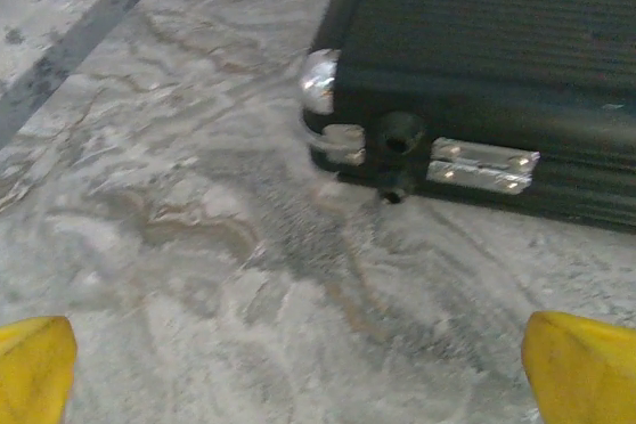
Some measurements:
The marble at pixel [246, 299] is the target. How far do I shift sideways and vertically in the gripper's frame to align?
Left by 1.6 centimetres / down by 4.8 centimetres.

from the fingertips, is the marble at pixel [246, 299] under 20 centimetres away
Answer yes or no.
Yes.

